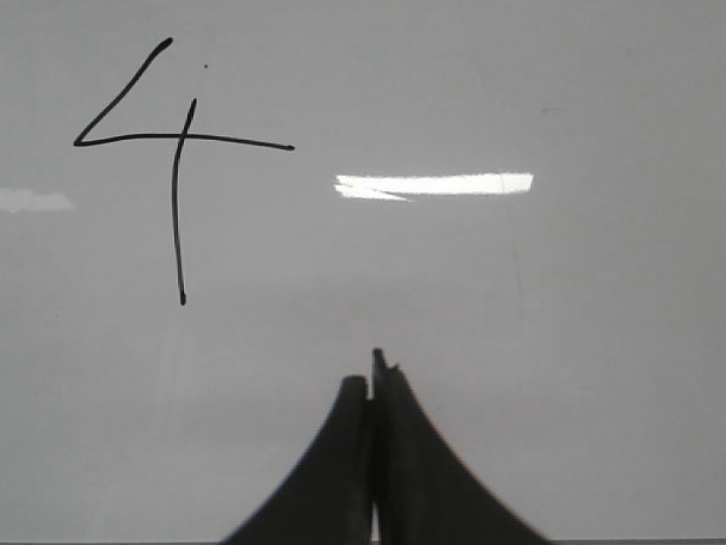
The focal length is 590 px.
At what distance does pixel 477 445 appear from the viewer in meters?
0.35

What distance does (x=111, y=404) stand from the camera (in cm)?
36.0

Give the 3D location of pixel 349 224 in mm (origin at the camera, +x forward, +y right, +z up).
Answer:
(343, -8, 28)

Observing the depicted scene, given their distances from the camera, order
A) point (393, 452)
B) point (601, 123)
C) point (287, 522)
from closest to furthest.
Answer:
1. point (287, 522)
2. point (393, 452)
3. point (601, 123)

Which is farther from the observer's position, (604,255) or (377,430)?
(604,255)

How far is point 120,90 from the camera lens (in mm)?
345

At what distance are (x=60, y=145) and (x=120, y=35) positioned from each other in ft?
0.24

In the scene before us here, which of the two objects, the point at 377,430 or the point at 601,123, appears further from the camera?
the point at 601,123

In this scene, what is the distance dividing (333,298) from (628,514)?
21.2cm

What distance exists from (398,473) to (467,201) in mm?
268

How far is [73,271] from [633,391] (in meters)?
0.34

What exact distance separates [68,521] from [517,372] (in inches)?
11.31

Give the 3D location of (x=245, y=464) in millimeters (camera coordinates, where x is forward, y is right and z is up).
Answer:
(360, -71, -115)

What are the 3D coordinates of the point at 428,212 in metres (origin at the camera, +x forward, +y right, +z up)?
(0.340, 0.038, 0.035)

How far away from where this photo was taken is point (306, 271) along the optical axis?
1.136ft

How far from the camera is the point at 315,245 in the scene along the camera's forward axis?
34.5 cm

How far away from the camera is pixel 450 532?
6.6cm

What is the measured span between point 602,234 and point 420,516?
0.30m

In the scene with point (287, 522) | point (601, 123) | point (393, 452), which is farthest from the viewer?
point (601, 123)

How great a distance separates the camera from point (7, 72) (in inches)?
13.70

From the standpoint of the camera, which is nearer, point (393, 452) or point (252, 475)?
point (393, 452)

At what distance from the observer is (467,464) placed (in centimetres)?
35.0

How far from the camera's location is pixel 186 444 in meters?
0.36
